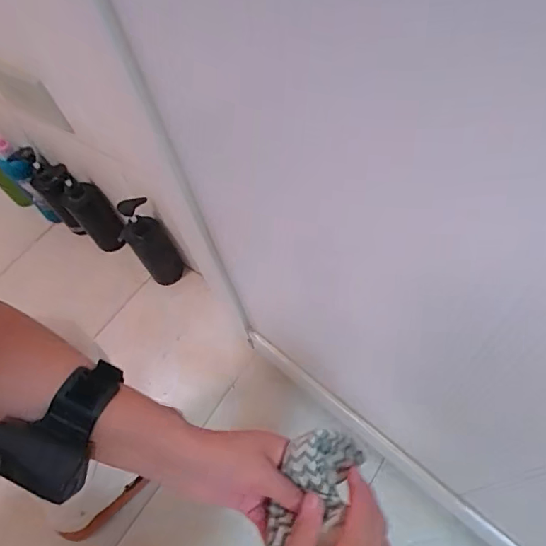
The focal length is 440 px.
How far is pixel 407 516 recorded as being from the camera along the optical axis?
679 mm

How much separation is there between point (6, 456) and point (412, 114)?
370mm

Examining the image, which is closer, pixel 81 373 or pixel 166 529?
pixel 81 373

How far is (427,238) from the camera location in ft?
1.42

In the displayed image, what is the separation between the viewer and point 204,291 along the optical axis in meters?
0.94

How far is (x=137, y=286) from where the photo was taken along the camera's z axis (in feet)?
3.24

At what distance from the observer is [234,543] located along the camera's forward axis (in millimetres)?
709

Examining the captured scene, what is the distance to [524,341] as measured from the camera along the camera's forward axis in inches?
18.17

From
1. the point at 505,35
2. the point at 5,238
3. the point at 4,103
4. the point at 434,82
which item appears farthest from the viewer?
the point at 5,238

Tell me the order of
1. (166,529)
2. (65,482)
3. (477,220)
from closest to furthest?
(65,482) → (477,220) → (166,529)

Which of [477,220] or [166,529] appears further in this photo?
[166,529]

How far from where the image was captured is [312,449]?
0.35 metres

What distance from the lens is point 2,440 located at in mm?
322

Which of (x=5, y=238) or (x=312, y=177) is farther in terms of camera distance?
(x=5, y=238)

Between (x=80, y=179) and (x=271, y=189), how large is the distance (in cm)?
63.8

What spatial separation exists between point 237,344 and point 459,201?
0.58 m

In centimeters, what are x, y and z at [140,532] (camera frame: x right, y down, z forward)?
(-22.0, 43.3, 74.2)

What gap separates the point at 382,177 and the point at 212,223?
200 mm

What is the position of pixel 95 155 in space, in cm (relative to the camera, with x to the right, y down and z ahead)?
(-30.8, -20.3, 80.8)

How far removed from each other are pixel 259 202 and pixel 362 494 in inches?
11.10

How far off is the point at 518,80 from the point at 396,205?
161mm

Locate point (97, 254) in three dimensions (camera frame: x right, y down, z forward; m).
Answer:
(-0.391, -0.041, 1.033)

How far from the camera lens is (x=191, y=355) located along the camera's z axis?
2.950ft
